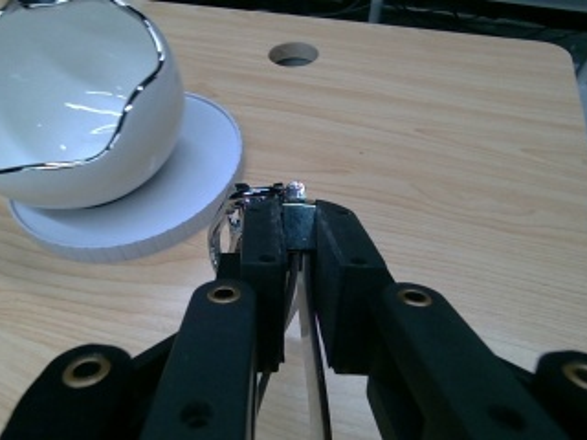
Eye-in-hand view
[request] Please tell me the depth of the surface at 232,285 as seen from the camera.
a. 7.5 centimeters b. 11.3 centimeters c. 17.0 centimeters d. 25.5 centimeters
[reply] a.
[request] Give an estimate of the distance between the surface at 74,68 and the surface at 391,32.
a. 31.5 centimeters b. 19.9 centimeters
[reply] a.
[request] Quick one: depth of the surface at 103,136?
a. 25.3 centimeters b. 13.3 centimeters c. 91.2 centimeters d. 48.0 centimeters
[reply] a.
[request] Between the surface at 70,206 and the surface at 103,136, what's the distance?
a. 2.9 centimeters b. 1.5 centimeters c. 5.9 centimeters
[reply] c.
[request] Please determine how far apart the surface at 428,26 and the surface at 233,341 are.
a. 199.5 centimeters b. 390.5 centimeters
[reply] a.
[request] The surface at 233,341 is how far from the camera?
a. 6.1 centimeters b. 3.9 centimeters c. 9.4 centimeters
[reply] a.
